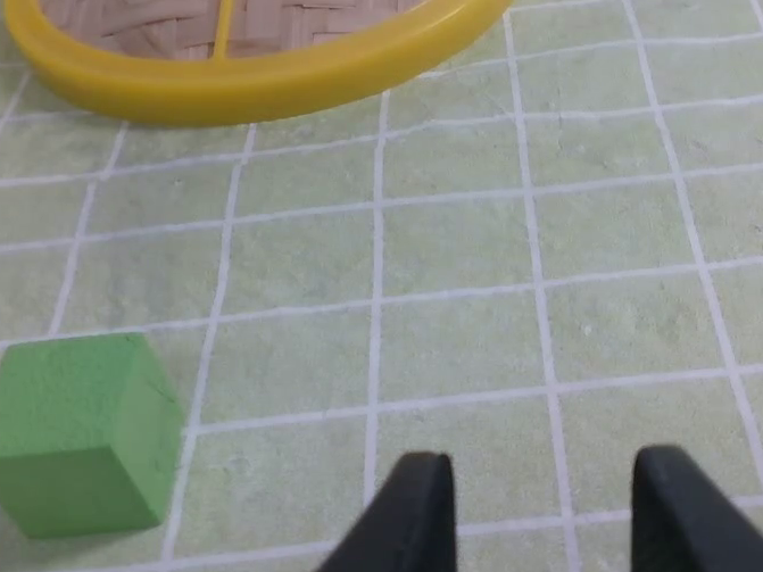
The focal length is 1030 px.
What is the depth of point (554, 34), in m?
0.403
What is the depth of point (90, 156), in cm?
37.3
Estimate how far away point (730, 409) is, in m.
0.264
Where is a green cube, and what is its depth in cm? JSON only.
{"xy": [77, 432], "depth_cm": 23.5}
